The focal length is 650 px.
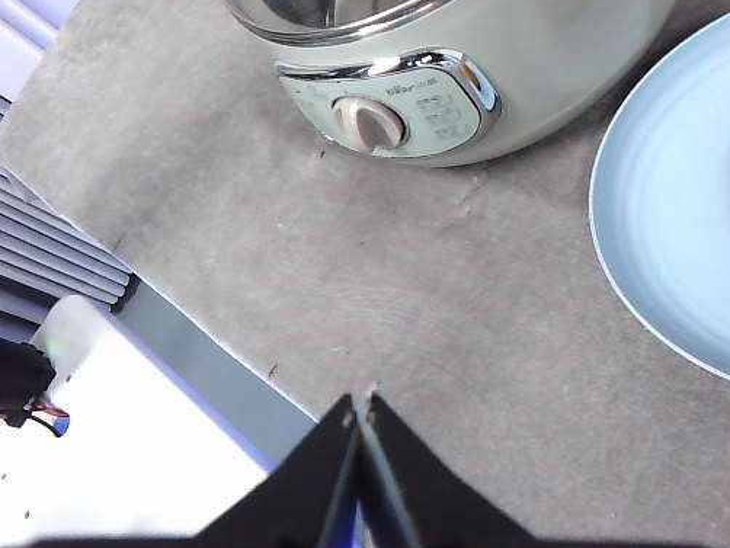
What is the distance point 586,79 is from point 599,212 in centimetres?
6.7

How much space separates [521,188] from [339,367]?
0.151 meters

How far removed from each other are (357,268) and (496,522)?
33.9 centimetres

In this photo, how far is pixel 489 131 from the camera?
34.1cm

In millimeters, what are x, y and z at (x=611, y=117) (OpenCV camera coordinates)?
(137, -87, 368)

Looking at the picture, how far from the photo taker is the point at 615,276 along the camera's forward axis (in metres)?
0.312

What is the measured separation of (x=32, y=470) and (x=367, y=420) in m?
0.474

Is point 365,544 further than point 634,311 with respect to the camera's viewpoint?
No

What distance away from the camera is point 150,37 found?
0.657 m

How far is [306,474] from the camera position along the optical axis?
0.094 meters

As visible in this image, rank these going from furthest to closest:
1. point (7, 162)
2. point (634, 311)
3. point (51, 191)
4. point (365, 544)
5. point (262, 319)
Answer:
point (7, 162)
point (51, 191)
point (262, 319)
point (634, 311)
point (365, 544)

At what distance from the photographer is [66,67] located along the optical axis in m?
0.725

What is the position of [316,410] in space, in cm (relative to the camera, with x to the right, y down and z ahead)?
(-3.0, 8.3, 39.5)

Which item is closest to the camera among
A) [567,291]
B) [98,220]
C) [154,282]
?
[567,291]

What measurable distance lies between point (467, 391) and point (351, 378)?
75mm

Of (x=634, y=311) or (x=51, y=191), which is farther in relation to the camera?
(x=51, y=191)

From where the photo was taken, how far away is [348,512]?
0.108 meters

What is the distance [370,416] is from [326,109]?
10.32 inches

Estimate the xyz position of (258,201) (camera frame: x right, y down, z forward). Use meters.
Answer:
(-0.080, -0.054, 0.489)

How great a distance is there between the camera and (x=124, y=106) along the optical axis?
24.92 inches

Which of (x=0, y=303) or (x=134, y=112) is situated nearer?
(x=134, y=112)

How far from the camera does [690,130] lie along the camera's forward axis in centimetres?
33.5

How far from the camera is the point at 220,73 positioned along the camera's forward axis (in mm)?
573
